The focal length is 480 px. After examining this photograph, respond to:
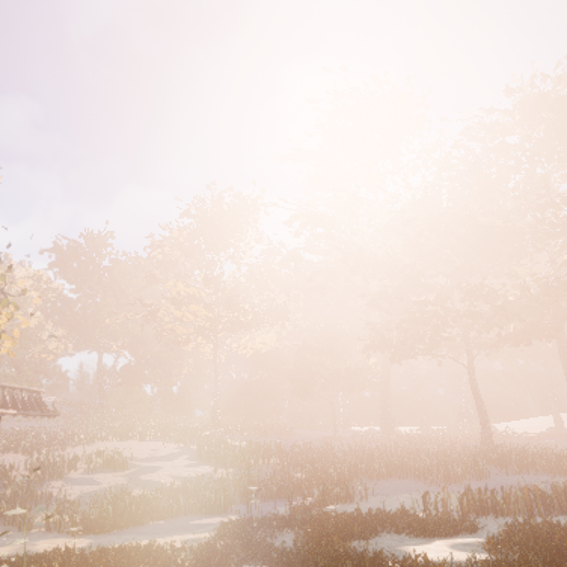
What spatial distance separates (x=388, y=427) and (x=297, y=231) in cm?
2471

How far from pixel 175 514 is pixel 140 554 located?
441 inches

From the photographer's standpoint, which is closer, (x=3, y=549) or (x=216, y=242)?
(x=3, y=549)

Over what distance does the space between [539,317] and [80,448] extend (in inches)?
1678

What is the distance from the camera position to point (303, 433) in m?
58.5

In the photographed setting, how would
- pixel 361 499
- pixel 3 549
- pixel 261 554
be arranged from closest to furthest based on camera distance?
1. pixel 261 554
2. pixel 3 549
3. pixel 361 499

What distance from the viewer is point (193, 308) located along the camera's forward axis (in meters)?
44.1

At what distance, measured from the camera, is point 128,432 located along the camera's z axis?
162ft

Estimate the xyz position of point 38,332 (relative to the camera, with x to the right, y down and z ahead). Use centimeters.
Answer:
(-3898, 790, 7276)

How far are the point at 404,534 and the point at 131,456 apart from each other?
27254 millimetres

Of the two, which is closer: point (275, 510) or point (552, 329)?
point (275, 510)

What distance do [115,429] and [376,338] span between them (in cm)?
3114

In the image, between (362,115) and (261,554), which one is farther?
(362,115)

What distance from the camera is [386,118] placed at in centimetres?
5818

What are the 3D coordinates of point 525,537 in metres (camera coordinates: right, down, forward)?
(5.97, 6.38, 12.19)

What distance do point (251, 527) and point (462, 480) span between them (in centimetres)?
1743

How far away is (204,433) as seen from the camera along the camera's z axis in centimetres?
4891

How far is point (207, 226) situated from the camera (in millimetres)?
52687

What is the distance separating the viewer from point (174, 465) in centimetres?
3520

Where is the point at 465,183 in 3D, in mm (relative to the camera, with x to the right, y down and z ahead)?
(16909, -9242, 48359)

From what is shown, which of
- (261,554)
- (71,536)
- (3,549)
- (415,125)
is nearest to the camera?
(261,554)

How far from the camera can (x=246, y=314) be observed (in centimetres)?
4995

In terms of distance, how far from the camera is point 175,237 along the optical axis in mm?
52678
